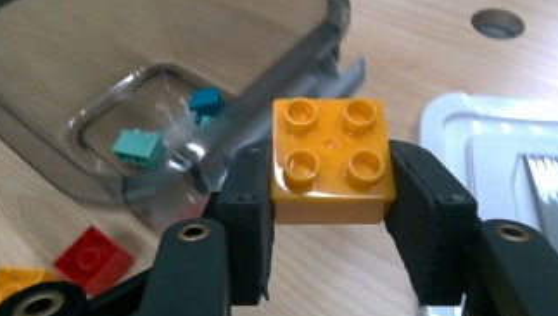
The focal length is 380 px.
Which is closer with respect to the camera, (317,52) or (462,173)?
(317,52)

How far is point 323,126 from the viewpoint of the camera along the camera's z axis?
9.9 centimetres

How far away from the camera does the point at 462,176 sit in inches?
10.15

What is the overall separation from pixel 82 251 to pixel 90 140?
10.8cm

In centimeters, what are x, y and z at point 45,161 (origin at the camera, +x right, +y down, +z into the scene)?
(-8.8, 0.1, 14.7)

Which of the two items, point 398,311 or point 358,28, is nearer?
point 398,311

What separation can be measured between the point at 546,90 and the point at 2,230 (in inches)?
17.29

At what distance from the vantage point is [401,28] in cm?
36.4

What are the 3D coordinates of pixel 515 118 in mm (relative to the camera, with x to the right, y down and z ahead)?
(182, -31, 277)

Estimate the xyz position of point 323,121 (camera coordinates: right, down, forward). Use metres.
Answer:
(0.012, -0.010, 0.100)

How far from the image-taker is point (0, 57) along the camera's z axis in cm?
27.4

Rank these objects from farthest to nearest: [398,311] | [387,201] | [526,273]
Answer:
[398,311], [387,201], [526,273]

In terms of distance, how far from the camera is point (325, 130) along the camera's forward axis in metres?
0.098

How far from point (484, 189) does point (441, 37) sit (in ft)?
0.566

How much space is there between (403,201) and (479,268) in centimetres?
2.2

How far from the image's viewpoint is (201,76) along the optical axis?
34.9 cm

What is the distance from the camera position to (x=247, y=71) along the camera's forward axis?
1.005ft

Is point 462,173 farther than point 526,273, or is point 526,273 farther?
point 462,173

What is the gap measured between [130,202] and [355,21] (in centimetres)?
31.6

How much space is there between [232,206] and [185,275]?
0.054 ft

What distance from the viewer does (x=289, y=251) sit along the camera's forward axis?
24.9 centimetres

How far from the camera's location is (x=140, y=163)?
0.952ft

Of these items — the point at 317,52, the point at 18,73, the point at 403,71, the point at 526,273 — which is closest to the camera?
the point at 526,273
